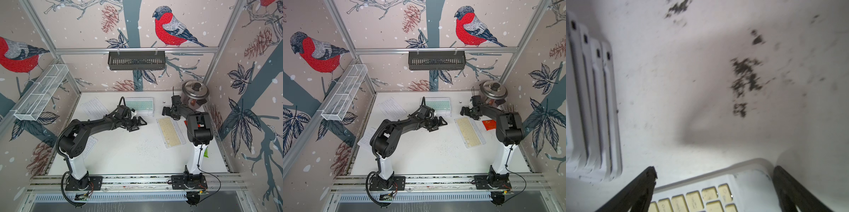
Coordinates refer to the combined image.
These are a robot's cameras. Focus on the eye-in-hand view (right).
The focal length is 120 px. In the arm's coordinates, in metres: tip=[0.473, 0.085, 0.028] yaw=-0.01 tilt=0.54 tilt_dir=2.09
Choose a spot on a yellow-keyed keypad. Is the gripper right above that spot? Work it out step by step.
Yellow-keyed keypad: at (700, 192)
Going straight down, the gripper lands at: (718, 165)
Gap right in the image ≈ -0.018 m
Gap up in the image ≈ -0.027 m
Image right, in the arm's axes = (cos(yaw), sin(yaw)) = (cos(-0.01), sin(-0.01)) = (1.000, -0.010)
Image up, in the arm's axes = (-sin(yaw), cos(yaw)) = (0.010, 1.000)
Move = gap right * image right + gap up * image up = -0.018 * (1.000, -0.010) + (-0.027) * (0.010, 1.000) = (-0.018, -0.027) m
Target = tip + move = (0.473, 0.085) + (-0.018, -0.027) = (0.455, 0.058) m
Distance to move = sqrt((-0.018)^2 + (-0.027)^2) = 0.032 m
Lined up (within 0.02 m)? 0.032 >= 0.02, so no
